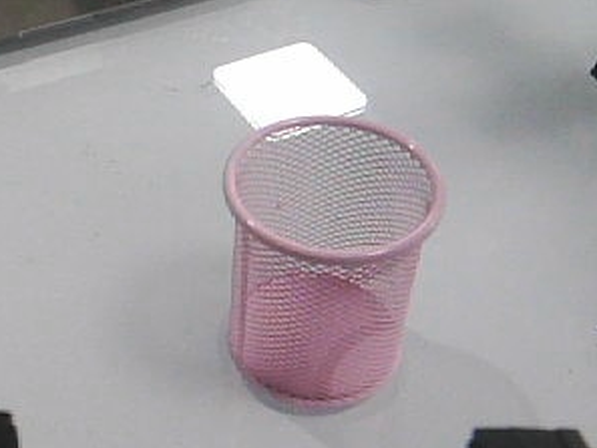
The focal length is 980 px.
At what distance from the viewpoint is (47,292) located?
0.47 metres

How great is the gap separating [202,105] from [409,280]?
0.23 meters

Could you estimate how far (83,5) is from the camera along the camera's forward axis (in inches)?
25.52

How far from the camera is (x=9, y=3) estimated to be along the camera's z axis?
25.26 inches

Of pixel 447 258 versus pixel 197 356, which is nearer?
pixel 197 356

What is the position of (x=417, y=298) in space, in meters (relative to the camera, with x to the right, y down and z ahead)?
(0.059, 0.037, 0.491)

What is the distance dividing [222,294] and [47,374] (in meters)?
0.09

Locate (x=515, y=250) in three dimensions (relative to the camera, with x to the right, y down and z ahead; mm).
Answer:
(113, 14, 523)

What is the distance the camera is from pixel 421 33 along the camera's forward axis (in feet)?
2.20

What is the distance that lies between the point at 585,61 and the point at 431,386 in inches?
11.97

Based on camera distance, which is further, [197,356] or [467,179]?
[467,179]

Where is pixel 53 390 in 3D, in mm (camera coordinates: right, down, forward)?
(-109, 74, 433)

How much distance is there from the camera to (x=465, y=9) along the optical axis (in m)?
0.70

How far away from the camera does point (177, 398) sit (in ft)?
1.43

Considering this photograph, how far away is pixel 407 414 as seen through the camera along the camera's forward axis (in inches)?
17.27

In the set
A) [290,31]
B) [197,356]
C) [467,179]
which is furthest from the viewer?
[290,31]

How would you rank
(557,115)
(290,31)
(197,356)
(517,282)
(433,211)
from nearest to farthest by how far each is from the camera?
(433,211), (197,356), (517,282), (557,115), (290,31)

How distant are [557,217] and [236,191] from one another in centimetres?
22.7

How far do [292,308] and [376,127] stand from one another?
8.7 centimetres

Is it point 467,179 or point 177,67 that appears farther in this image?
point 177,67

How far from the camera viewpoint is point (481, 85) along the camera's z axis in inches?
24.85

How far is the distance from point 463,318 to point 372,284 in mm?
115

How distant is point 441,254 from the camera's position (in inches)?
20.36
